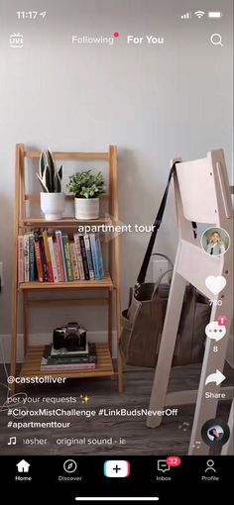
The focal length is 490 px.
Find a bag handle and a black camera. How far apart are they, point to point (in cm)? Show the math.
Bag handle: at (157, 228), depth: about 188.5 cm
Black camera: at (69, 337), depth: about 200.1 cm
Difference across the image: about 56.5 cm
Depth difference = 200.1 - 188.5 = 11.6 cm
Straight-line distance = sqrt(difference across the image^2 + depth difference^2) = sqrt(56.5^2 + 11.6^2) = 57.7 cm
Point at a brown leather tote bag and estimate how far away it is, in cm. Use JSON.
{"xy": [154, 314], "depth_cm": 225.7}
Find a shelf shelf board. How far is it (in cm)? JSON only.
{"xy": [68, 284], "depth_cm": 200.9}
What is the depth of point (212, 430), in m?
1.82
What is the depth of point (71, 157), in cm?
184.4
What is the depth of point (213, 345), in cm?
178.8
